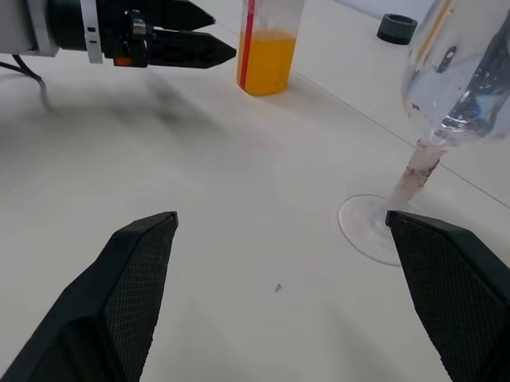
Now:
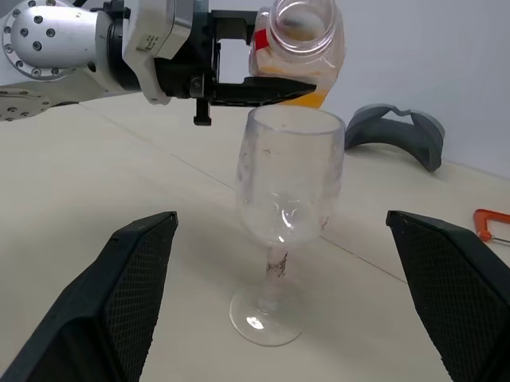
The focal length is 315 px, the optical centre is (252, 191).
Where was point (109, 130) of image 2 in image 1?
hidden
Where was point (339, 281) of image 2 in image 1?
[467, 215]
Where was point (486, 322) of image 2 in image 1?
on the gripper
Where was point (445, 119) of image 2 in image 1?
out of view
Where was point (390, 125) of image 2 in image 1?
out of view
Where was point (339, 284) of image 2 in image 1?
[468, 219]
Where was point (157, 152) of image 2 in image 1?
hidden
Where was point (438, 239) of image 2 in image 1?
on the gripper
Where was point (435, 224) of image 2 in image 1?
on the gripper
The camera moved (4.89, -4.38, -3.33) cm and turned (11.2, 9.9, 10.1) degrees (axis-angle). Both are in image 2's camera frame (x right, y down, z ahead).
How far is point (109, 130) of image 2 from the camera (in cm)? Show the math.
Same point in image 1: hidden, so can't triangulate
Depth ≈ 56.7 cm
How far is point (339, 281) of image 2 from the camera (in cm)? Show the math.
Same point in image 1: (467, 215)
Lens distortion: small
Without the rotation = (467, 215) rotated by (-11.2, -9.9, -10.1) degrees = (405, 242)
Shift in x = 405 - 339 = 66 px
Pixels from centre = 405 - 252 = 153 px
Depth = (focal length * move right - pixels from centre * move ahead) / shift = (315 * 4.89 - 153 * (-3.33)) / 66 = (1540.35 - (-509.49)) / 66 = 2049.84 / 66 = 31.1 cm
